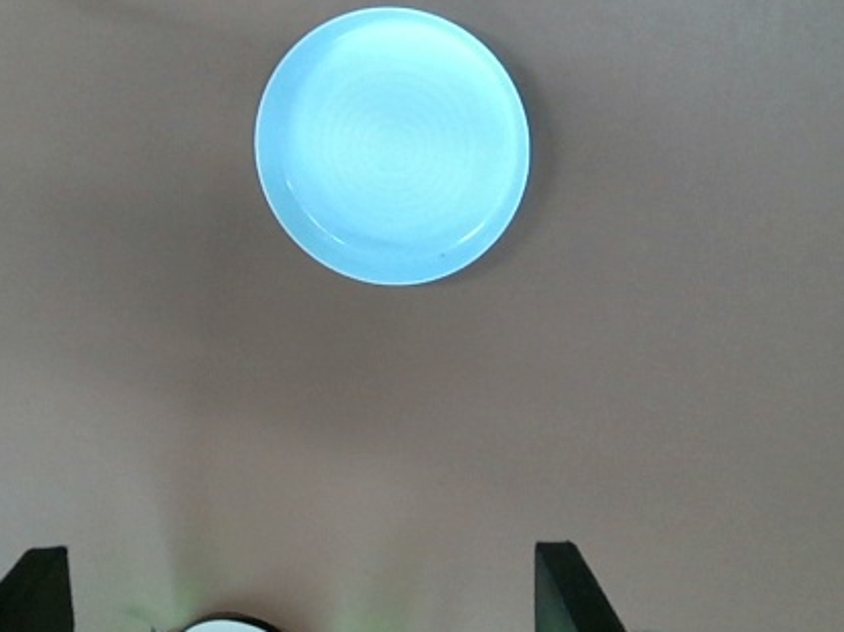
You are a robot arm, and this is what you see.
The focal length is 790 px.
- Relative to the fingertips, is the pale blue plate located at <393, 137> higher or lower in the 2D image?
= higher
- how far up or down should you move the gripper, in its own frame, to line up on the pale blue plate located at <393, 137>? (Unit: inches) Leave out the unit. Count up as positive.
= 4.2
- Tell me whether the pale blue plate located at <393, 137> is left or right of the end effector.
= right
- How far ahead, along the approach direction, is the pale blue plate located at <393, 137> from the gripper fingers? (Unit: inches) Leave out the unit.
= 14.9
